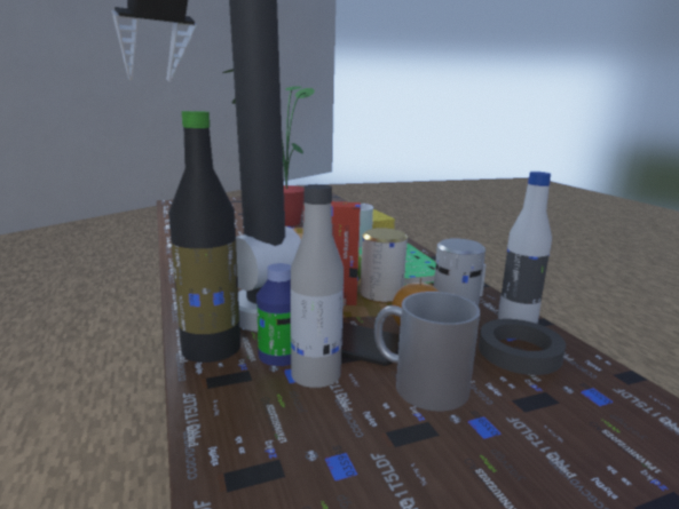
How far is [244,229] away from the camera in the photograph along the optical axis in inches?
26.45

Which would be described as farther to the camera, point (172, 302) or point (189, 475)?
point (172, 302)

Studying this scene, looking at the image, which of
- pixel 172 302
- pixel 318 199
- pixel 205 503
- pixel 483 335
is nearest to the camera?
pixel 205 503

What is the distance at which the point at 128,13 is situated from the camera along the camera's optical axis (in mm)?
725

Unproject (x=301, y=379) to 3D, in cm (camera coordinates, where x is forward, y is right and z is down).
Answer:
(56.3, -4.4, 14.6)

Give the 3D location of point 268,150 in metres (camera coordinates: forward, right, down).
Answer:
(0.629, -0.092, -0.136)

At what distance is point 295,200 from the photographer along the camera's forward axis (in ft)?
3.944

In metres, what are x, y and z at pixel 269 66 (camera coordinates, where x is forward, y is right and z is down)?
(0.603, -0.087, -0.235)

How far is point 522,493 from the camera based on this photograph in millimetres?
413

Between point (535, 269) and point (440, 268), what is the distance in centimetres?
13.8

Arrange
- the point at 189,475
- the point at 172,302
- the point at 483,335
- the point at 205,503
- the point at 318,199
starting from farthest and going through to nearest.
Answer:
the point at 172,302 → the point at 483,335 → the point at 318,199 → the point at 189,475 → the point at 205,503

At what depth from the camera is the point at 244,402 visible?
0.534 metres

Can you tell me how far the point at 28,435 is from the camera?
149.0 cm

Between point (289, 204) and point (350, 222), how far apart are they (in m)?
0.493

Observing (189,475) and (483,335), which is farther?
(483,335)

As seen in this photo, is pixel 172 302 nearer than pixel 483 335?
No

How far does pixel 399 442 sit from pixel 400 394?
3.08 inches

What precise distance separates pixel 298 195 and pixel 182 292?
2.131 ft

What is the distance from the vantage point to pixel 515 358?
0.591 m

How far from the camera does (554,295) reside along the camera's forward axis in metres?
2.586

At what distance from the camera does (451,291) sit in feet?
2.385

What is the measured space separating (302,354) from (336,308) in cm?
6.7

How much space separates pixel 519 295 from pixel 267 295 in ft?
1.221
